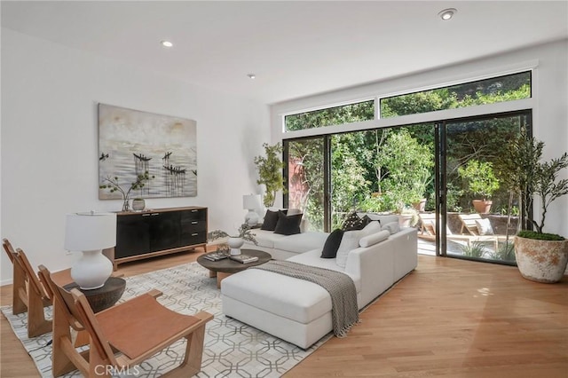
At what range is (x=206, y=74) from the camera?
5.28 metres

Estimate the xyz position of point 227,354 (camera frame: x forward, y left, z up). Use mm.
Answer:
(2271, 432, -1270)

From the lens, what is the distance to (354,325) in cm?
271

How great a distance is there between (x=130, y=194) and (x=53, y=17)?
257 cm

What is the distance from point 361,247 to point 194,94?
178 inches

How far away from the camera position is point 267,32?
3771 millimetres

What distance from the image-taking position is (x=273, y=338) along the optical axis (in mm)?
2496

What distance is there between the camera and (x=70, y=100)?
4.29 metres

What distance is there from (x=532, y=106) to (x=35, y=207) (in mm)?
7124

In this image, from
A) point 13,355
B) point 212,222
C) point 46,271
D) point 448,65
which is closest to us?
point 46,271

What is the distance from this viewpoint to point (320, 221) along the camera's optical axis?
6.73m

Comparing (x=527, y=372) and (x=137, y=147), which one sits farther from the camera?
(x=137, y=147)

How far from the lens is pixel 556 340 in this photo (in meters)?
2.44

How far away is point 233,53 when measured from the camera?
442 centimetres

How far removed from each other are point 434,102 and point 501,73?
3.25ft

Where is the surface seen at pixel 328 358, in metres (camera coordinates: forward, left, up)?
(2.21, -0.33, -1.27)

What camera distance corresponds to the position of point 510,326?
8.82 feet

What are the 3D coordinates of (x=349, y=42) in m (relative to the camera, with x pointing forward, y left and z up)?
(4.06, -0.89, 2.01)

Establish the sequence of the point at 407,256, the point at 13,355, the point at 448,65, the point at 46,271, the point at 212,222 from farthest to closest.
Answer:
the point at 212,222, the point at 448,65, the point at 407,256, the point at 13,355, the point at 46,271

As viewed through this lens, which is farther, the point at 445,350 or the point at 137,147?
the point at 137,147

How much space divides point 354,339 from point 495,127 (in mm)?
4122

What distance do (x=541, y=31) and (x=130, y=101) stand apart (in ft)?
19.9

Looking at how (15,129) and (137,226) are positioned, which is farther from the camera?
(137,226)
